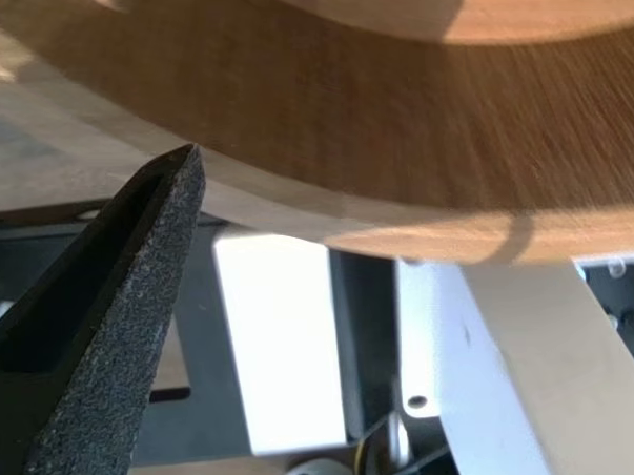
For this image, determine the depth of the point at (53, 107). 0.161 m.
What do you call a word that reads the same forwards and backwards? A palindrome
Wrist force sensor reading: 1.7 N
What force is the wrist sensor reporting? The wrist sensor is reporting a force of 1.7 N.
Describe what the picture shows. A black, rough-textured gripper finger points up from the lower left toward a curved wood-grained surface, with white panels, dark grey parts and some cables below it.
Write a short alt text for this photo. A blurry close-up of a curved brown wooden surface above white and dark grey parts, with a black pointed gripper finger at the left.
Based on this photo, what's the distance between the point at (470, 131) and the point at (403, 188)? 0.041 m.
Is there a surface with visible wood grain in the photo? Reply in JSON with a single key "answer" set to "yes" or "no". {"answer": "yes"}
